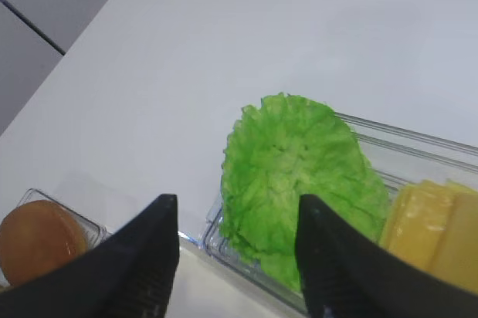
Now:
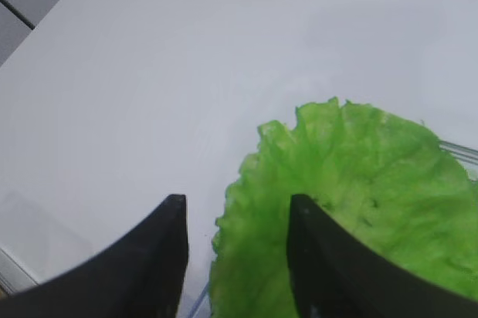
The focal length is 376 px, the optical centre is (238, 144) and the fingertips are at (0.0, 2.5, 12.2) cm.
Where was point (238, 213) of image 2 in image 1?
[233, 147]
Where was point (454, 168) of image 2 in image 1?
[343, 126]
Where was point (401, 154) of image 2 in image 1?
[317, 120]
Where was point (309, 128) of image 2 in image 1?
[268, 108]
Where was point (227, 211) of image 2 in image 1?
[228, 146]
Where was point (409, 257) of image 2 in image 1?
[325, 175]
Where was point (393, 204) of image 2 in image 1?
[315, 147]
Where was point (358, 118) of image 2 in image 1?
[294, 103]
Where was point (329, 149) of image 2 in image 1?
[280, 119]
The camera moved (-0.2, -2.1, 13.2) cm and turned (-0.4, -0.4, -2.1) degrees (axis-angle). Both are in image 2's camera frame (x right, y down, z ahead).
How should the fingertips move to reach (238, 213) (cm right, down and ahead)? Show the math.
Same point in image 1: (233, 147)
Lens distortion: small
With the camera's turn undone = (233, 147) rotated by (0.4, 0.4, 2.1) degrees = (236, 144)
Parallax in y = 144 − 213 = -69 px
Pixels from centre = 144 − 144 = 0 px
Depth = (focal length × move down − pixels from centre × move ahead) ÷ parallax = (376 × (-2.1) − 0 × 13.2) ÷ (-69) = (-789.6 − 0) ÷ (-69) = -789.6 ÷ (-69) = 11.4 cm
Right of the camera = (x − centre x) × depth ÷ focal length = (238 − 238) × 11.4 ÷ 376 = 0.0 cm
Down from the camera = (y − centre y) × depth ÷ focal length = (213 − 144) × 11.4 ÷ 376 = 2.1 cm
From the fingertips = (right, down, depth) − fingertips = (0.0, 2.1, 11.4) − (0.0, 2.5, 12.2) = (0.0, -0.4, -0.8) cm
Is that point where the fingertips would close? yes
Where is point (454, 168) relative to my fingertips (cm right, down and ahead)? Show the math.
Same point in image 1: (343, 126)
Lens distortion: small
With the camera's turn undone = (343, 126) rotated by (0.4, 0.4, 2.1) degrees = (347, 127)
Parallax in x = 347 − 454 = -107 px
Pixels from centre = 347 − 238 = 109 px
Depth = (focal length × move right − pixels from centre × move ahead) ÷ parallax = (376 × (-0.2) − 109 × 13.2) ÷ (-107) = (-75.2 − 1438.8) ÷ (-107) = -1514 ÷ (-107) = 14.1 cm
Right of the camera = (x − centre x) × depth ÷ focal length = (454 − 238) × 14.1 ÷ 376 = 8.1 cm
Down from the camera = (y − centre y) × depth ÷ focal length = (168 − 144) × 14.1 ÷ 376 = 0.9 cm
From the fingertips = (right, down, depth) − fingertips = (8.1, 0.9, 14.1) − (0.0, 2.5, 12.2) = (8.1, -1.6, 1.9) cm
Is that point where the fingertips would close? no
